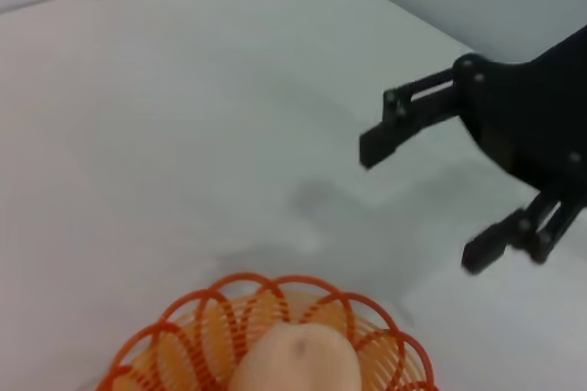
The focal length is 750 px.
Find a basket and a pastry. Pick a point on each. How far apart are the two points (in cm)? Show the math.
Basket: pixel (152, 356), depth ≈ 32.2 cm
Pastry: pixel (294, 375), depth ≈ 32.5 cm
Difference across the image ≈ 6.1 cm
Depth difference = 32.5 - 32.2 = 0.3 cm
Distance = √(difference across the image² + depth difference²) = √(6.1² + 0.3²) = 6.1 cm
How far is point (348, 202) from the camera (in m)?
0.534
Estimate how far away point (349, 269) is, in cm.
47.5
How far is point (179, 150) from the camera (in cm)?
50.0
